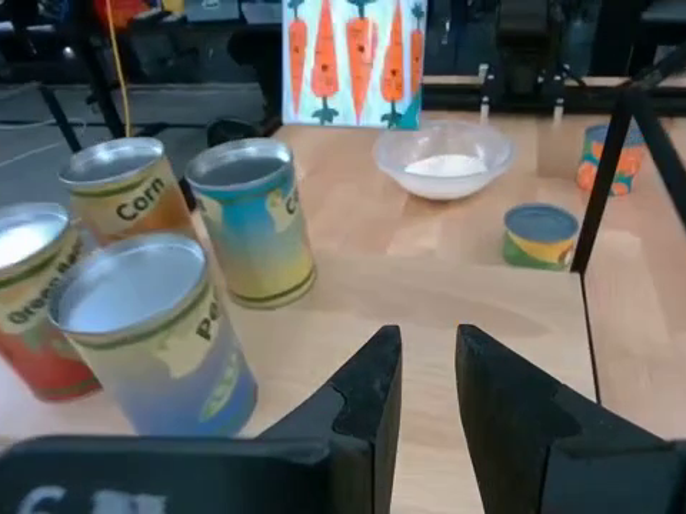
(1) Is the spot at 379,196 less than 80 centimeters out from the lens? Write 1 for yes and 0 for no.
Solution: 1
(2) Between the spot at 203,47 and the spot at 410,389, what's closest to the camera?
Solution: The spot at 410,389.
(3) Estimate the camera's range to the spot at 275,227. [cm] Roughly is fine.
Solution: Roughly 29 centimeters.
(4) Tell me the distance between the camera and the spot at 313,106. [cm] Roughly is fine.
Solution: Roughly 19 centimeters.
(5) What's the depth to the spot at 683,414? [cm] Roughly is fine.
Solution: Roughly 27 centimeters.
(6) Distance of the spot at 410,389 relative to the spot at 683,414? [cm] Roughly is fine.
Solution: Roughly 18 centimeters.
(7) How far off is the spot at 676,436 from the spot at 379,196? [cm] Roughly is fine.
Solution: Roughly 36 centimeters.
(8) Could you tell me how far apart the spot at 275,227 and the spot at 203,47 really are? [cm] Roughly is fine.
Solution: Roughly 388 centimeters.
